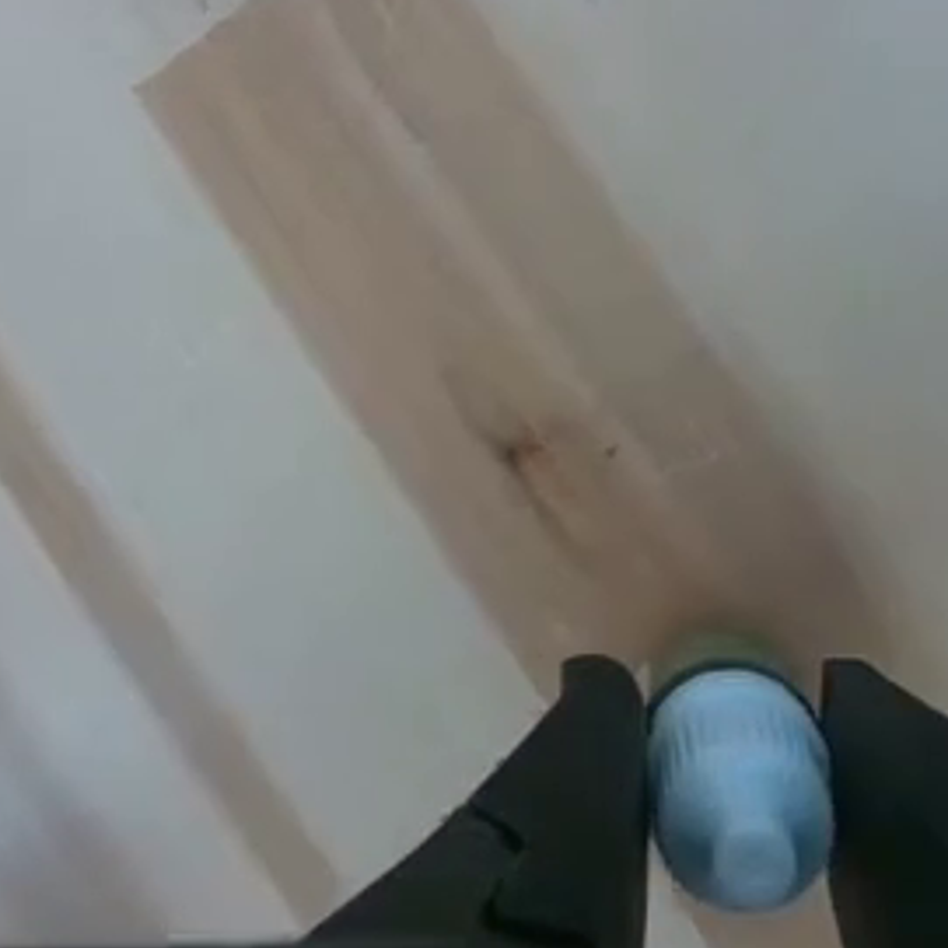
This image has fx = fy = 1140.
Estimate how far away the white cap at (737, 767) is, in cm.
9.6
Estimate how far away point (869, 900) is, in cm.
8.6
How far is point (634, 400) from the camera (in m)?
0.13
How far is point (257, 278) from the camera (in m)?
0.13
